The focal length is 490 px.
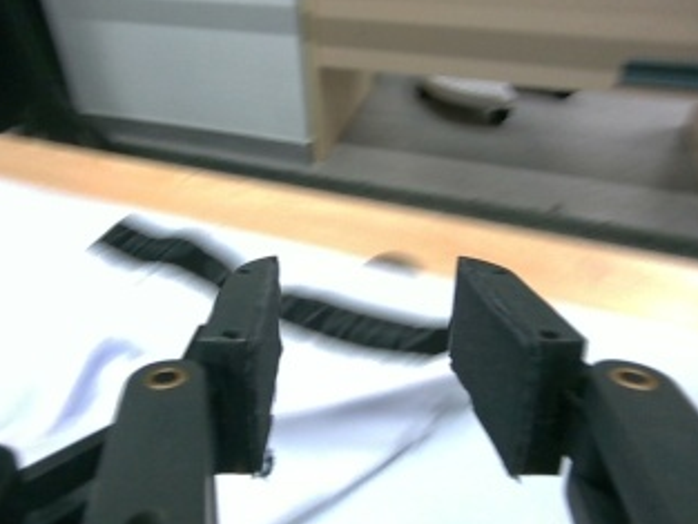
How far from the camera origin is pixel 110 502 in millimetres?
47

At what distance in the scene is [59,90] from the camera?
1.352m

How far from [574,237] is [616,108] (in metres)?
0.799

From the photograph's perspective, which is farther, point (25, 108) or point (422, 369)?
point (25, 108)

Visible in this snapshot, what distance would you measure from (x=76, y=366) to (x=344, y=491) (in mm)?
190

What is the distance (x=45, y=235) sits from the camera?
40.4 centimetres

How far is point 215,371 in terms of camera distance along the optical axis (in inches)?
2.83

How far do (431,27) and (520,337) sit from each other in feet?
4.375

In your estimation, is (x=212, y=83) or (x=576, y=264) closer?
(x=576, y=264)

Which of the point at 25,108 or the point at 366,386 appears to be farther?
the point at 25,108

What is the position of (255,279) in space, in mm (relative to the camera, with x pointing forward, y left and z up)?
(91, 18, -3)

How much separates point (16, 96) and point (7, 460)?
160.8 centimetres

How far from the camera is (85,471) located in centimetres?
6.3

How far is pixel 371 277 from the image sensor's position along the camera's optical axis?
359mm

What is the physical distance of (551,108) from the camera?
5.995 feet

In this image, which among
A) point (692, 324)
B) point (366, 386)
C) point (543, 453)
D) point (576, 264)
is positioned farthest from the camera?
point (576, 264)

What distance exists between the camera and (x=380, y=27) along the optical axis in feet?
4.214

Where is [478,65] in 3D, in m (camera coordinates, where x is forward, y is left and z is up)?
(1.272, -0.334, 0.509)

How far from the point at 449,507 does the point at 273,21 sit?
4.441ft

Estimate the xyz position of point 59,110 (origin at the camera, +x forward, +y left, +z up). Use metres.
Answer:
(1.352, 0.838, 0.439)

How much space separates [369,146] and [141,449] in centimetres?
167.7

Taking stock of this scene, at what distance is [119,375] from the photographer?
0.299 meters

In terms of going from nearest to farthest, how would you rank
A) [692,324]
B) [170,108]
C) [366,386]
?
[366,386] < [692,324] < [170,108]
